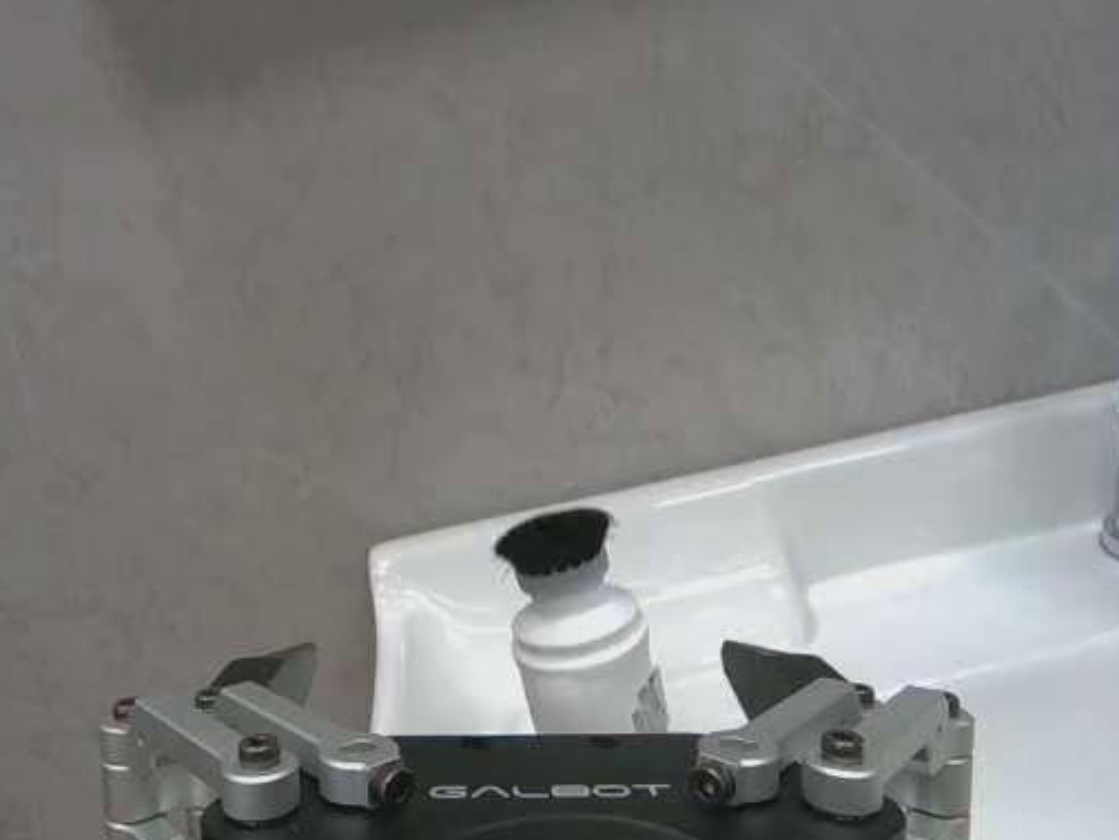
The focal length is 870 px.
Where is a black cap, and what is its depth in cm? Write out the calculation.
Position in the image: (555, 541)
Endpoints: (500, 554), (606, 532)
Size in pixels = √((606 − 500)² + (554 − 532)²) = 108 px
True size ≈ 3.2 cm
Depth = focal length × true size / size in pixels = 870 × 3.2 / 108 = 25.8 cm
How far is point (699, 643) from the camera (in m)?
0.42
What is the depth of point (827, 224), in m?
0.44
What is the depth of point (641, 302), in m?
0.45
